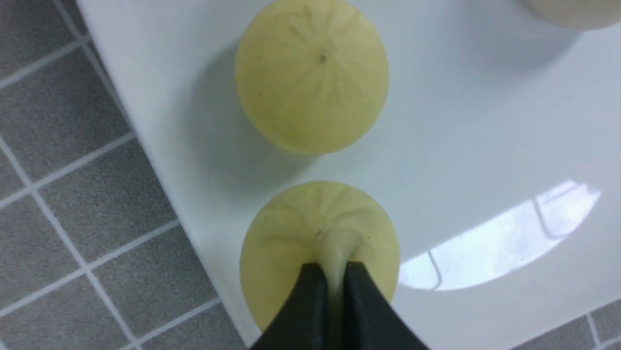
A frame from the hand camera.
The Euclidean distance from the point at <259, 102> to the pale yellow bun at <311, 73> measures 1.9cm.
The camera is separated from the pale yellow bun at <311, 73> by 13.2cm.
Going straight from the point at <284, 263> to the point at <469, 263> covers 11.2cm.
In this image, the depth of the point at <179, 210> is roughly 16.6cm.
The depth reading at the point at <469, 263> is 19.5cm.
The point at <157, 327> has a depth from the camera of 18.9cm.
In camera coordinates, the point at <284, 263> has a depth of 11.6cm.
